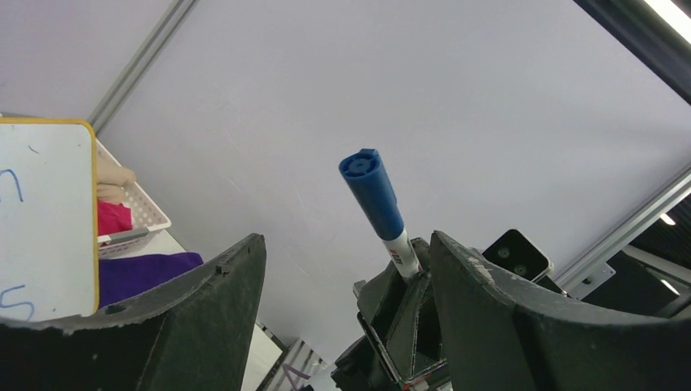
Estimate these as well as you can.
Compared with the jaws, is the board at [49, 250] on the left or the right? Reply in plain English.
To reach the board at [49, 250], the hand has to go left.
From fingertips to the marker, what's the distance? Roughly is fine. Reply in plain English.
Measured from the fingertips, the marker is 6 centimeters away.
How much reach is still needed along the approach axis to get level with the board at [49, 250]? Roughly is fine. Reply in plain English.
Depth-wise, along the approach, the board at [49, 250] lies in front of the fingers by 13 centimeters.
